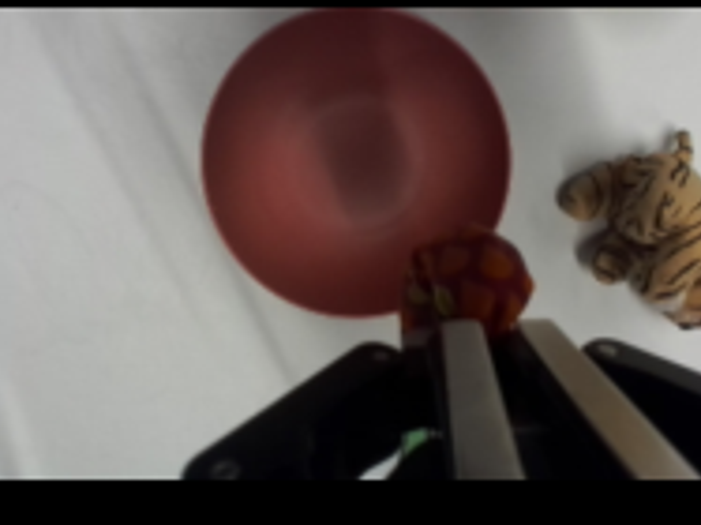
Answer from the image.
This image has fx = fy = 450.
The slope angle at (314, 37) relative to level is 70°.
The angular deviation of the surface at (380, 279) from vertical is 26°.
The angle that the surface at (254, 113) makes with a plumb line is 26°.
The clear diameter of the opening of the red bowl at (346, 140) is 16.1 cm.
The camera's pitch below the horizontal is 75°.
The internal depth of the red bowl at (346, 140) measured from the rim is 5.5 cm.
